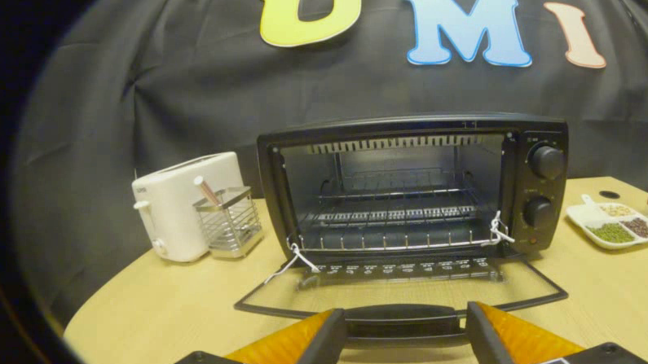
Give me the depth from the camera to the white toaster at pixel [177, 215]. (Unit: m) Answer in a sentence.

The white toaster at pixel [177, 215] has a depth from the camera of 0.41 metres.

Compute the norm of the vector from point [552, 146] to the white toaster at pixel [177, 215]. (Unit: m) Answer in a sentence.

The distance of point [552, 146] from the white toaster at pixel [177, 215] is about 0.56 metres.

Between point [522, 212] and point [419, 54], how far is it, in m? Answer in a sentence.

Between point [419, 54] and point [522, 212], the distance is 0.54 metres.

